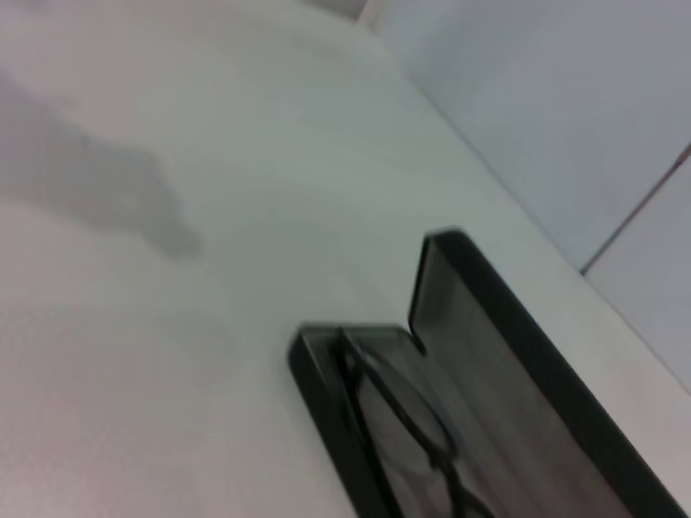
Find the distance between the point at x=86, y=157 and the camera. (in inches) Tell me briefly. In camera coordinates, the point at x=86, y=157 has a depth of 13.1 inches.
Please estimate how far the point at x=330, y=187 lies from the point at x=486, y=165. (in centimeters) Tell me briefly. The estimated distance from the point at x=486, y=165 to the point at x=330, y=187 is 23.1 centimeters.
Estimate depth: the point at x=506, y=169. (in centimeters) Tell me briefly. Relative to the camera, the point at x=506, y=169 sits at a depth of 59.3 centimeters.
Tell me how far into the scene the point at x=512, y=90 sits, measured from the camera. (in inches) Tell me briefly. Along the camera's viewing axis, the point at x=512, y=90 is 23.1 inches out.
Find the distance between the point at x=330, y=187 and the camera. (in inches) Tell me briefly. The point at x=330, y=187 sits 17.1 inches from the camera.
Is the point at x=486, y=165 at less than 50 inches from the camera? Yes.
